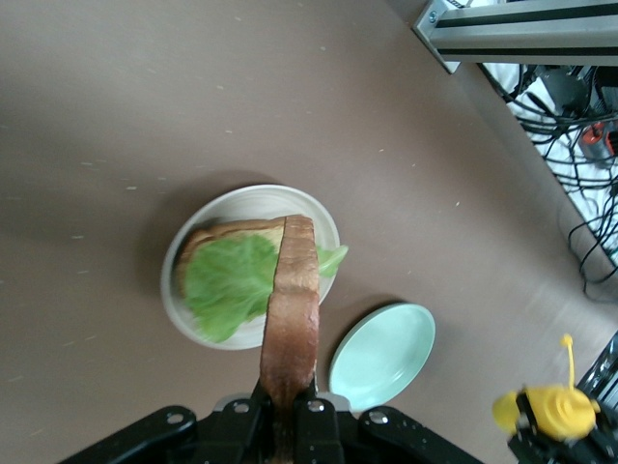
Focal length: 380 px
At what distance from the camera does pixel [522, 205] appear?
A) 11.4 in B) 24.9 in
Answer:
B) 24.9 in
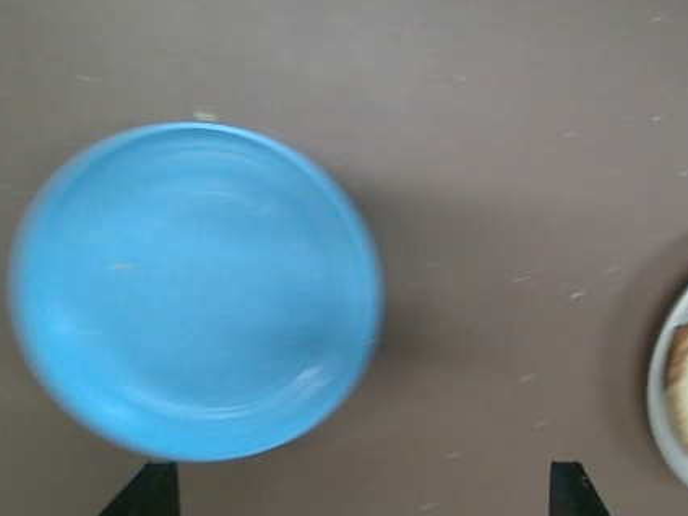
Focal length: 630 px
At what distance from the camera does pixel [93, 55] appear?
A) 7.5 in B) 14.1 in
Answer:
B) 14.1 in
